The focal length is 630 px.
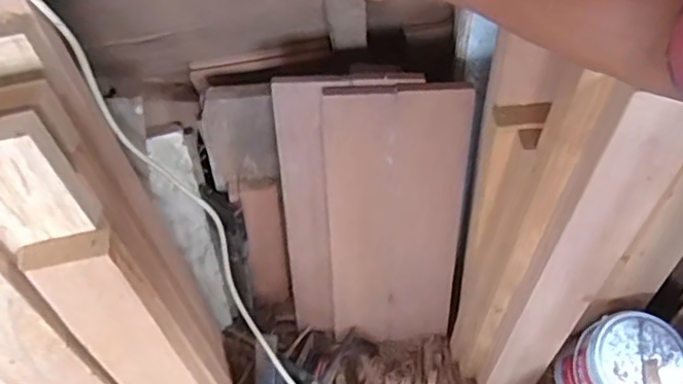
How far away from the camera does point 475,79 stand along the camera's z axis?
1.057 metres

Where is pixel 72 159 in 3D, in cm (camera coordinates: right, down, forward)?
(-27.9, -3.4, 68.4)

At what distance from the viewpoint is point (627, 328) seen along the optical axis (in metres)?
1.080

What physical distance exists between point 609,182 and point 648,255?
0.341 meters

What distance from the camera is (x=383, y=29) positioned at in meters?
1.062

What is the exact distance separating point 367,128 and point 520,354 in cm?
50.7

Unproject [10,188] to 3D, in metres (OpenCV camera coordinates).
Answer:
(-0.314, -0.002, 0.629)

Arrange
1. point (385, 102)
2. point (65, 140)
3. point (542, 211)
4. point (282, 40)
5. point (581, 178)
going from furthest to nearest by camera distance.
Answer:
point (282, 40)
point (385, 102)
point (542, 211)
point (581, 178)
point (65, 140)

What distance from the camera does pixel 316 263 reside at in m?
1.141

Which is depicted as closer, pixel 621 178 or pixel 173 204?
pixel 621 178

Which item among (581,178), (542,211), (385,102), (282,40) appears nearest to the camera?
(581,178)

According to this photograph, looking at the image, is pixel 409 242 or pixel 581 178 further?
pixel 409 242

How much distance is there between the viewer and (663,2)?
0.372m

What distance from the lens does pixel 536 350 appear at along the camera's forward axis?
3.532 ft

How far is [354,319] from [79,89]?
66.6cm

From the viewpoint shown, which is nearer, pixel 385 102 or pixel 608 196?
pixel 608 196

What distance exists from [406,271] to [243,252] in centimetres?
30.4

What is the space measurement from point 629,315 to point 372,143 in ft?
1.882

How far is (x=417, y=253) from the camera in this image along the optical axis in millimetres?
1160

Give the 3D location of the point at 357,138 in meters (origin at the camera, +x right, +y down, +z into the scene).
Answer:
(0.028, -0.082, 0.964)

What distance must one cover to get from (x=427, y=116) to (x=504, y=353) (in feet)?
1.547

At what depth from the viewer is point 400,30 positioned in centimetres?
105.9

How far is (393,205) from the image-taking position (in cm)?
107.3
